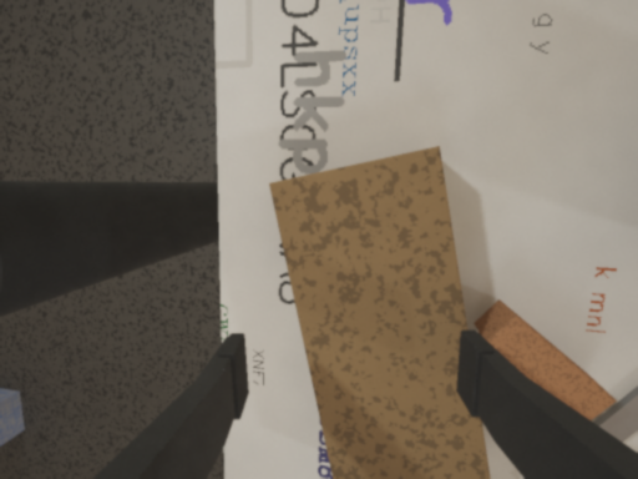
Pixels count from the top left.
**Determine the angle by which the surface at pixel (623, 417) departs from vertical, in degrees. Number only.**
89

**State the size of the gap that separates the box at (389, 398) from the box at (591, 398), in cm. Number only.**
0.7

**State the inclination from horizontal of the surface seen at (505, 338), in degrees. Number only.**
1

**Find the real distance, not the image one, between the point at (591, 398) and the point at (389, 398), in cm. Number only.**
8.2

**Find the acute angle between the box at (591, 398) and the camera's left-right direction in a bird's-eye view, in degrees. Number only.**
39

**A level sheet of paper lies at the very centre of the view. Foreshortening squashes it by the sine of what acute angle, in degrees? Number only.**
76

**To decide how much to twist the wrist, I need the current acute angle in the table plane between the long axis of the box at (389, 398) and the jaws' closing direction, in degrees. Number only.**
80

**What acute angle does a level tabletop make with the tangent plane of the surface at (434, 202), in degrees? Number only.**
0

